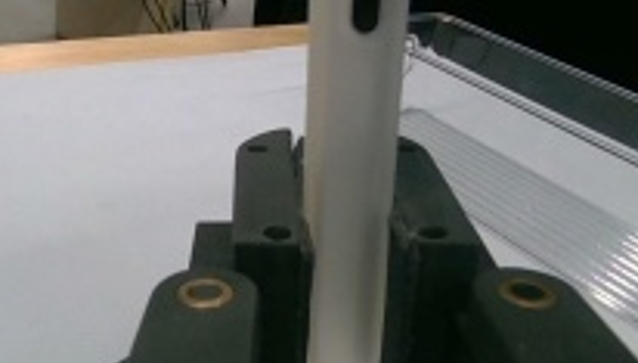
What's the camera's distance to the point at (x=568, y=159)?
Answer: I'd estimate 0.486 m.
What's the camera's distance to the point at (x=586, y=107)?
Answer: I'd estimate 0.416 m.
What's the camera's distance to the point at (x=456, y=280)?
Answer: I'd estimate 0.080 m.
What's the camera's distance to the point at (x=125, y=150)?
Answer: I'd estimate 0.362 m.
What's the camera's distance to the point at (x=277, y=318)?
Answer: I'd estimate 0.082 m.
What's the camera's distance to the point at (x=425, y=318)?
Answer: I'd estimate 0.081 m.
